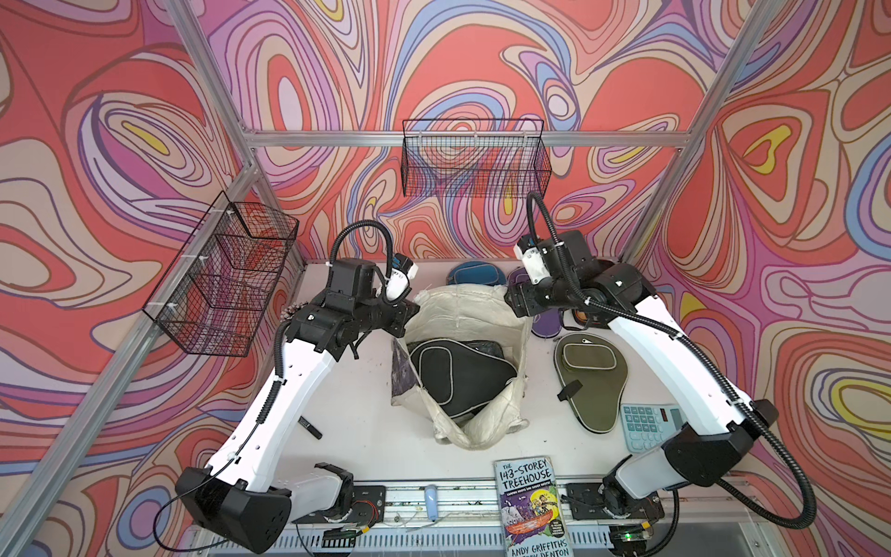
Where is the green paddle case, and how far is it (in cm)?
(583, 356), 98.1 cm
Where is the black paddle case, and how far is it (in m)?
(459, 378), 0.834 m
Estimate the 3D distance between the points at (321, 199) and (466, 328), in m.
0.612
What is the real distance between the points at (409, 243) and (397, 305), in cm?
61.6
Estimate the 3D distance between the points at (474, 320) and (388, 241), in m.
0.363
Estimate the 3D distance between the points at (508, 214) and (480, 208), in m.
0.098
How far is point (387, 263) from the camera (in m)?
0.595
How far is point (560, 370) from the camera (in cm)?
94.1
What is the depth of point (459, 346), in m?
0.886
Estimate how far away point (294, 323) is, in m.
0.484
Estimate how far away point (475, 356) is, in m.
0.879
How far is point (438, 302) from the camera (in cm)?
77.5
